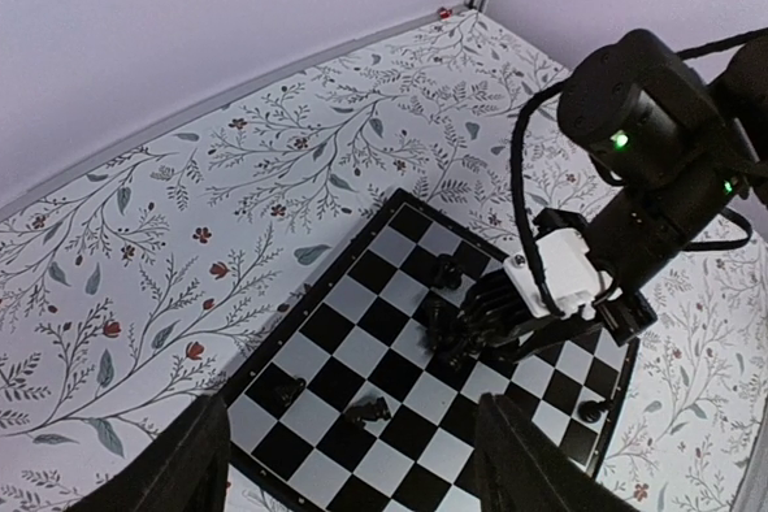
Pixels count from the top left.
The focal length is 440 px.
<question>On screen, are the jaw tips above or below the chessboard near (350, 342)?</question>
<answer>Below.</answer>
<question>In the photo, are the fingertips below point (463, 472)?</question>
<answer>No.</answer>
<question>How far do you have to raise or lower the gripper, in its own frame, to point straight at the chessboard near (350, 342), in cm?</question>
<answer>15.3 centimetres down.</answer>
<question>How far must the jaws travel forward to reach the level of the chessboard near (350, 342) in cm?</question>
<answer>~18.1 centimetres.</answer>
